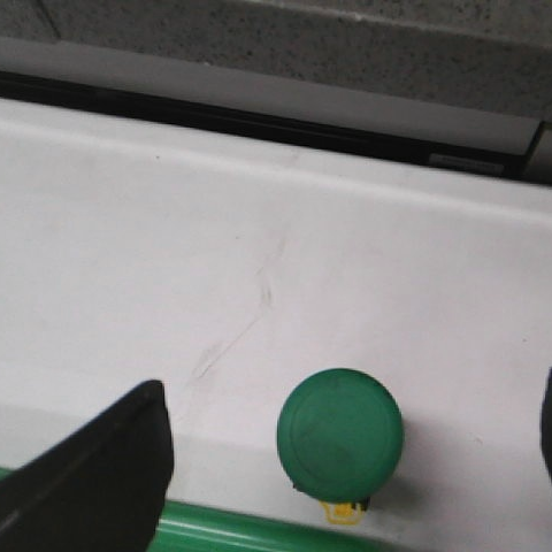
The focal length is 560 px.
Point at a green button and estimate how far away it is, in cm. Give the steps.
Position in the image: (340, 428)
Edges: (340, 368), (340, 501)
Apparent size = 501 - 368 = 133 px
Actual size: about 3.8 cm
Distance from the camera = focal length * actual size / apparent size = 560 * 3.8 / 133 = 16.0 cm
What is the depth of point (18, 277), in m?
0.267
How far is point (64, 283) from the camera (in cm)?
26.7
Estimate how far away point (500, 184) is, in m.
0.292
